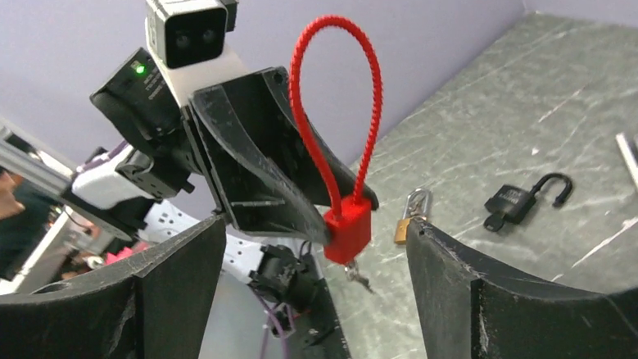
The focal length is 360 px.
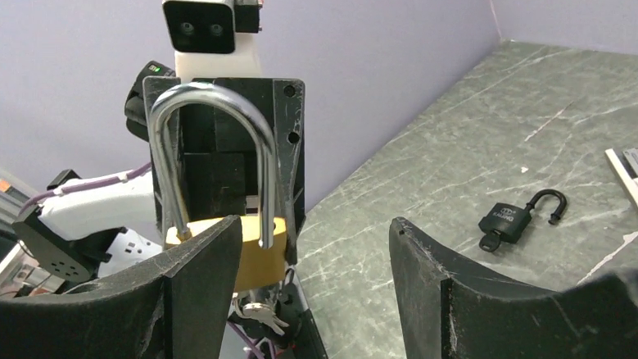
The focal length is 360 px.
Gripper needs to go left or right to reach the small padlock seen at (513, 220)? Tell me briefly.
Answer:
The small padlock seen at (513, 220) is positioned to the gripper's right.
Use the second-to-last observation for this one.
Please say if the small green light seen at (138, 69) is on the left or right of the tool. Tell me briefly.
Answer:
The small green light seen at (138, 69) lies to the gripper's left.
